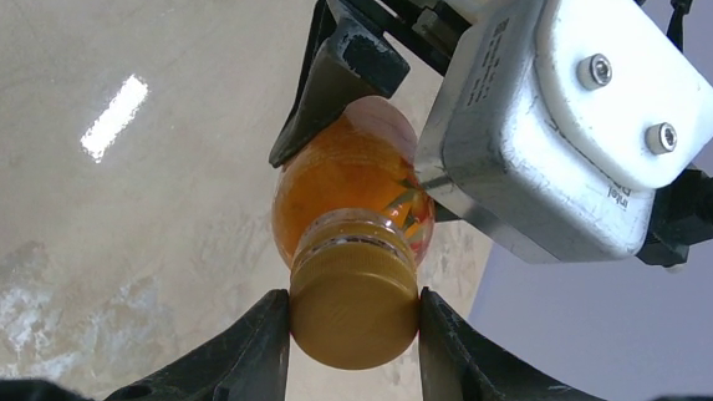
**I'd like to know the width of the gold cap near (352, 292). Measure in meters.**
0.036 meters

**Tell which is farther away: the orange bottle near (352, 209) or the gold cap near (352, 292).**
the orange bottle

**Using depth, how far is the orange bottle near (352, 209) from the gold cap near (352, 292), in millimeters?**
36 millimeters

